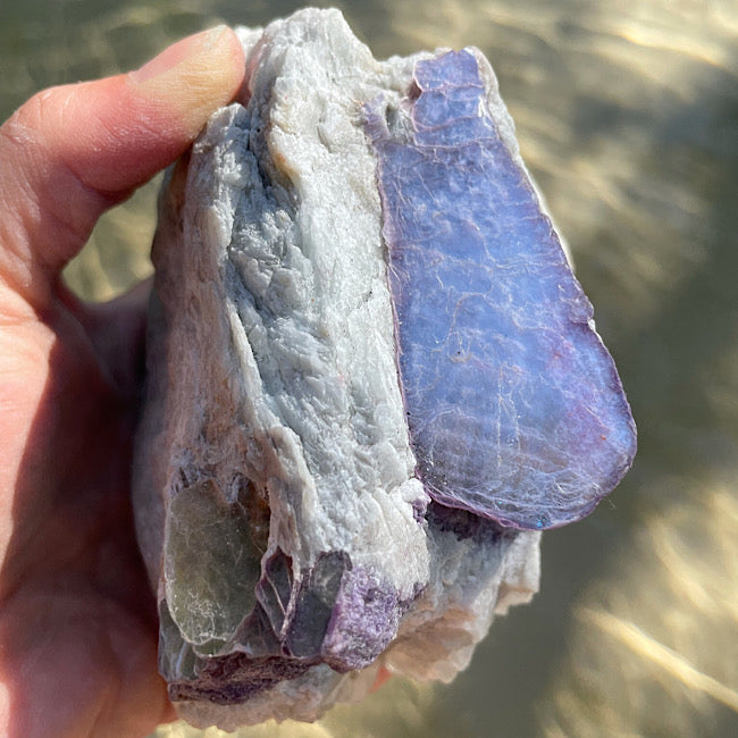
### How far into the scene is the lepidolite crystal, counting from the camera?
7.3 inches

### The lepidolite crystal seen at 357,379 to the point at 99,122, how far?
3.1 inches

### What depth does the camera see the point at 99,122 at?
8.8 inches

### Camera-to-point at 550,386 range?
7.6 inches

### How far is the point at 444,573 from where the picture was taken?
8.2 inches

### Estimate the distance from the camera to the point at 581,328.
7.7 inches

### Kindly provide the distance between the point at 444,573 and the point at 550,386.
1.6 inches

